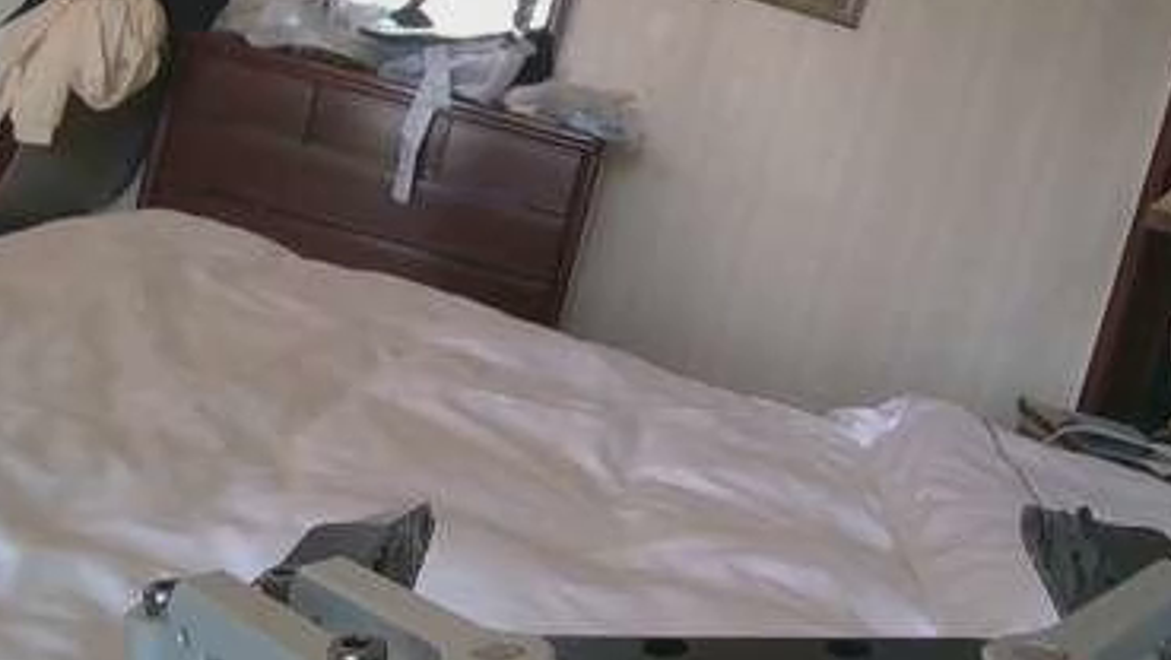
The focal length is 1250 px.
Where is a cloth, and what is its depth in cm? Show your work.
Position in the image: (87, 46)
Edge pixels: (37, 7), (100, 106)
Size in pixels = √((100 - 37)² + (106 - 7)²) = 117 px
Actual size ≈ 29.2 cm
Distance = focal length × actual size / size in pixels = 1250 × 29.2 / 117 = 312.0 cm
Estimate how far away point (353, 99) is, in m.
3.276
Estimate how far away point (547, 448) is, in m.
1.219
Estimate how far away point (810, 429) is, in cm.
175.0
